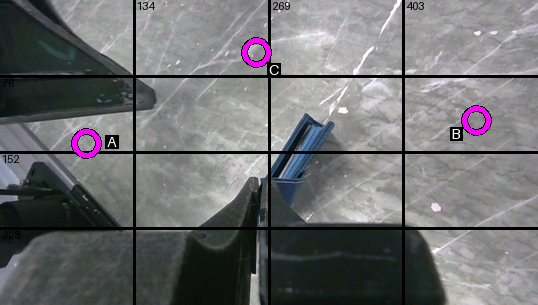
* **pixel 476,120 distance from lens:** 0.218 meters.
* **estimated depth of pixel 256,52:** 0.293 meters.
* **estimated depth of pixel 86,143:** 0.377 meters.
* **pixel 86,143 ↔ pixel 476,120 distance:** 0.450 meters.
